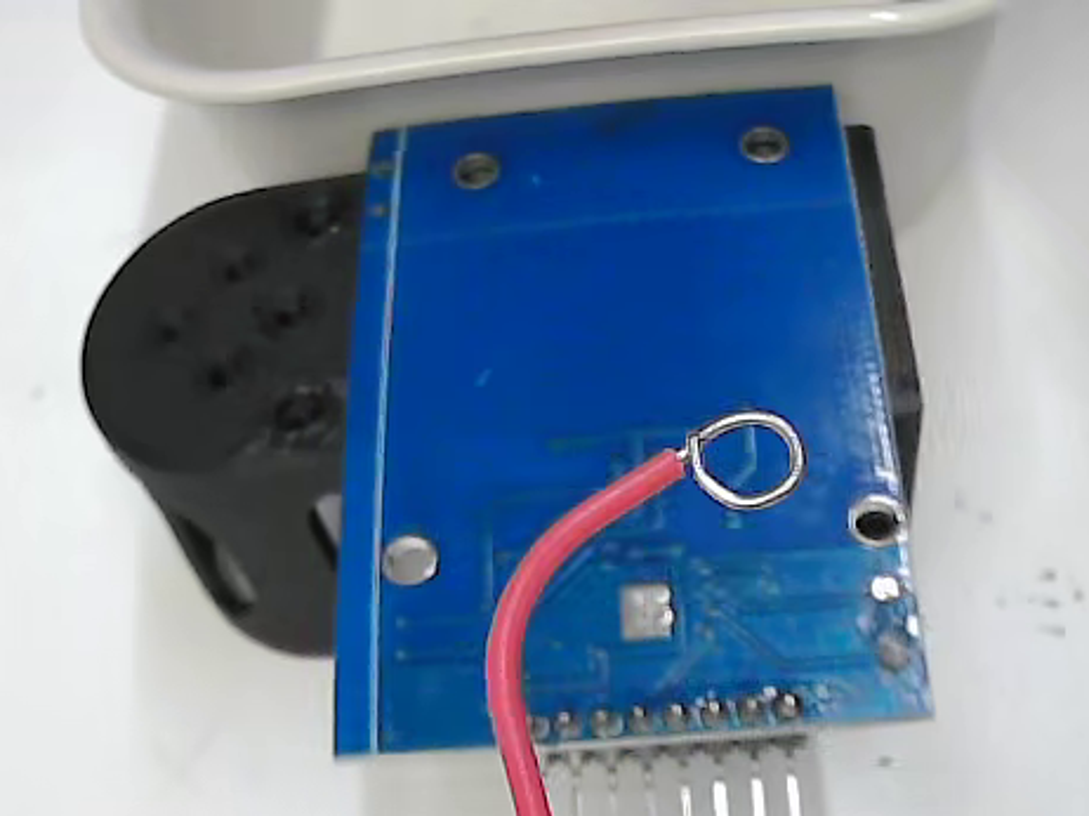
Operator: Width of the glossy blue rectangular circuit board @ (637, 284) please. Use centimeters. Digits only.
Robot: 8.7
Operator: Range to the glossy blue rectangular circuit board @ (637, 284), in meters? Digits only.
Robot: 0.272
